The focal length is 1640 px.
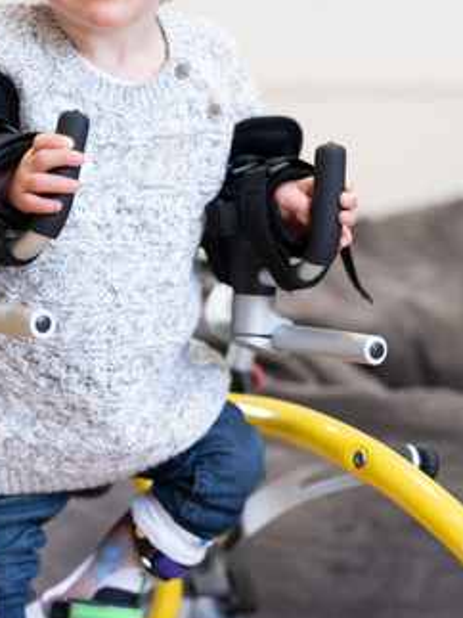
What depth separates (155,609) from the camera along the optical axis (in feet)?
4.65

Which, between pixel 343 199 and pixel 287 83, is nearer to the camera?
pixel 343 199

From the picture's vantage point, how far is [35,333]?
3.11ft

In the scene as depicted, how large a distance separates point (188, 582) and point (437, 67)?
1.25 meters

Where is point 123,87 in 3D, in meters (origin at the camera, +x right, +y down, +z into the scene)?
(-0.08, -0.16, 1.15)

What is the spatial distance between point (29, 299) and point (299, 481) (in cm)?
38

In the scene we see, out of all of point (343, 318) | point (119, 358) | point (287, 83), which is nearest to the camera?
point (119, 358)

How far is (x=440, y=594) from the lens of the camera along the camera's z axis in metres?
1.61

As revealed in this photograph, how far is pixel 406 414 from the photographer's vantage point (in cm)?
168

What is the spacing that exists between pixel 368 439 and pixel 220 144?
0.81 ft

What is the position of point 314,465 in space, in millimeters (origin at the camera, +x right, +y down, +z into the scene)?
(71, 134, 1413)

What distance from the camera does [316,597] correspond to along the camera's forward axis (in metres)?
1.64

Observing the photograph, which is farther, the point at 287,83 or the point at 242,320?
the point at 287,83

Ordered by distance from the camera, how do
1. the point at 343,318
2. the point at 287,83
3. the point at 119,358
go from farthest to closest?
the point at 287,83
the point at 343,318
the point at 119,358

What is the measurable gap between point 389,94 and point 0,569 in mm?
1516

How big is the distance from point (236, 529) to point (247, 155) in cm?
37

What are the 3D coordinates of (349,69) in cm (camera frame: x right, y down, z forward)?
(18, -38, 259)

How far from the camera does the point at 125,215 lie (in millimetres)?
1134

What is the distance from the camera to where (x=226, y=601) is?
1511 millimetres

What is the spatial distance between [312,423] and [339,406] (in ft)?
1.40

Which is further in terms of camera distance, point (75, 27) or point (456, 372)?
point (456, 372)

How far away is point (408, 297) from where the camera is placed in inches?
79.6

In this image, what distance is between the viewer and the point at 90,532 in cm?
171
